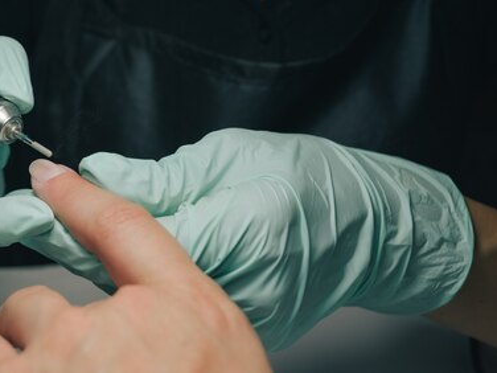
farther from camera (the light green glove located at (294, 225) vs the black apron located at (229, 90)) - the black apron
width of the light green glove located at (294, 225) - 9 cm
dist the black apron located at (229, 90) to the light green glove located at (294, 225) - 20 cm
